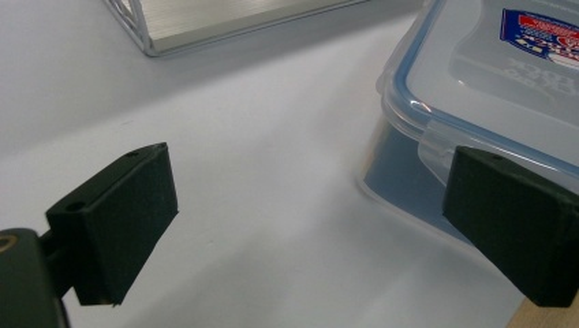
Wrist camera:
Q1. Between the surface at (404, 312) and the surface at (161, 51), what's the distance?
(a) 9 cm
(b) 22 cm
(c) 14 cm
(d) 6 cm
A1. (b)

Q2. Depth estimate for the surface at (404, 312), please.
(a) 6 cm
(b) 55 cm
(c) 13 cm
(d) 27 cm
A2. (c)

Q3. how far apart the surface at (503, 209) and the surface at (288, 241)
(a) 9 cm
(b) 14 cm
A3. (a)

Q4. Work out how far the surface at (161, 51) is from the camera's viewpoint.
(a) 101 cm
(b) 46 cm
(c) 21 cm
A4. (c)

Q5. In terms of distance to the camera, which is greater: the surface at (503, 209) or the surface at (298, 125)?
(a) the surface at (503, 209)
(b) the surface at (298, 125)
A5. (b)

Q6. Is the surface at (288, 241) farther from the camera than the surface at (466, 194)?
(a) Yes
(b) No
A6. (a)

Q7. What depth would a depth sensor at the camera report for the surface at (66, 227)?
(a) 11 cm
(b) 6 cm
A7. (b)

